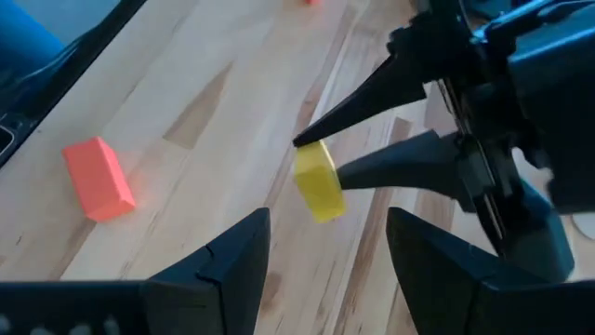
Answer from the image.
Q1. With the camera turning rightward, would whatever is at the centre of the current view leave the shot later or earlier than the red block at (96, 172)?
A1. Later

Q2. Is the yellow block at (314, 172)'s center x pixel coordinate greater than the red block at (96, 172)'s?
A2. Yes

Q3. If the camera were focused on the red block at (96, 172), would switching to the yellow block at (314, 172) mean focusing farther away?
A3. No

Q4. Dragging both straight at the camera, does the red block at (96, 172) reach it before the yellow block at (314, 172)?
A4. No

